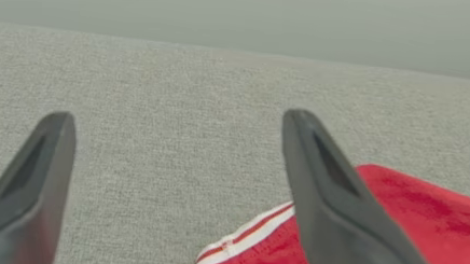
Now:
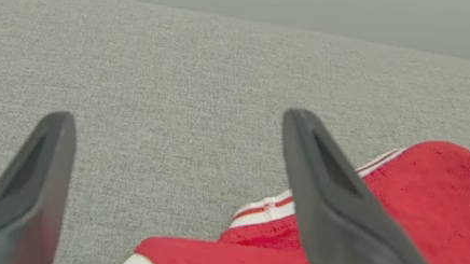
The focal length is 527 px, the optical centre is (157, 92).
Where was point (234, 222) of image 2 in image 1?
out of view
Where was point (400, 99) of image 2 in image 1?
[360, 121]
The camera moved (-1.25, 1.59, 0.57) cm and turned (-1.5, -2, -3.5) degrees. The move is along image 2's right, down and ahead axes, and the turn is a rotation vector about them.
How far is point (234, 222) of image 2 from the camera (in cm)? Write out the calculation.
Match in image 1: out of view, so can't triangulate
Depth by eye ~ 25.0 cm
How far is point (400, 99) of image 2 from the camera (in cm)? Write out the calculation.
Match in image 1: (360, 121)
Lens distortion: small
Without the rotation = (360, 121) rotated by (1.5, 2, 3.5) degrees = (379, 121)
Shift in y = 121 - 99 = 22 px
Pixels from centre = 121 - 92 = 29 px
Depth = (focal length * move down - pixels from centre * move ahead) / shift = (527 * 1.59 - 29 * 0.57) / 22 = (837.93 - 16.53) / 22 = 821.4 / 22 = 37.3 cm
